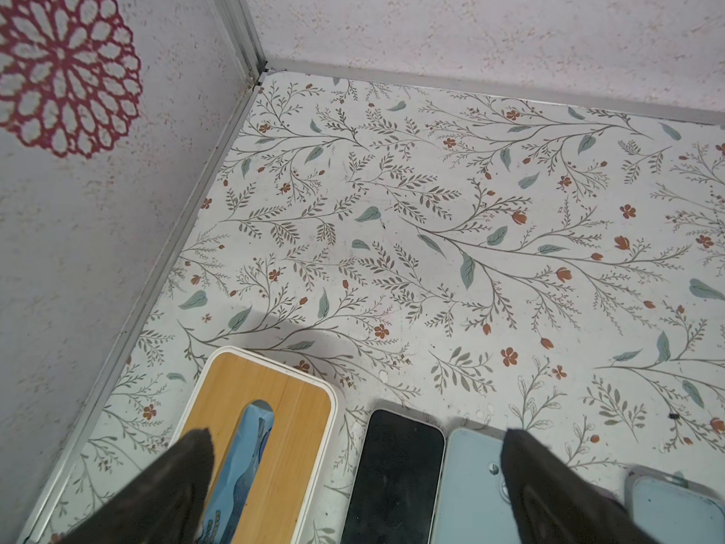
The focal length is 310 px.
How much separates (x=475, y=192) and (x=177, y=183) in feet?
1.35

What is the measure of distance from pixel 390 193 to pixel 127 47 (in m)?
0.34

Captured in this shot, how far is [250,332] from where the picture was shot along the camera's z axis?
339 mm

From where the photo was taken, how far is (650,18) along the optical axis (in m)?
0.35

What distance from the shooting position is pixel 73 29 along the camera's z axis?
0.30 m

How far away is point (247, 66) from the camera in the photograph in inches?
19.99

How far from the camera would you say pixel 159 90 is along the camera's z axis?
15.71 inches

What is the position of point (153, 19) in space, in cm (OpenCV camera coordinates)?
(-25.1, -28.5, 37.1)

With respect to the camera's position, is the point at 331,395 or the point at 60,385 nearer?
the point at 331,395

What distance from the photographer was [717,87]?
0.38m

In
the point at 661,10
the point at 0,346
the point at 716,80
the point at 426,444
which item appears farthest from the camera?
the point at 716,80

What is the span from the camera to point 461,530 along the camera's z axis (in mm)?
260

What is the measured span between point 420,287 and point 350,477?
0.18 m

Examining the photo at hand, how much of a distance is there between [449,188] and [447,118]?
0.10 metres

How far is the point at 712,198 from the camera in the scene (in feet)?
1.11

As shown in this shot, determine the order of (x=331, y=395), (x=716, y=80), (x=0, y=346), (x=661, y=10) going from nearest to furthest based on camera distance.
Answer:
(x=331, y=395) → (x=0, y=346) → (x=661, y=10) → (x=716, y=80)

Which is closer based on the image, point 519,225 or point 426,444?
point 426,444

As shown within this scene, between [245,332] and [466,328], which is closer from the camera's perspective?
[466,328]

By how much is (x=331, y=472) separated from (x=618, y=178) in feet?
1.40

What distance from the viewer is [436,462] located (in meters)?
0.27

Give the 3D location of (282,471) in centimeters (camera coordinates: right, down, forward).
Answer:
(-6.1, 14.1, 23.7)

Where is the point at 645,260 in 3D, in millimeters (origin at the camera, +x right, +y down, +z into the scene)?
(293, -11, 323)

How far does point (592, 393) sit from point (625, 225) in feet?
0.58
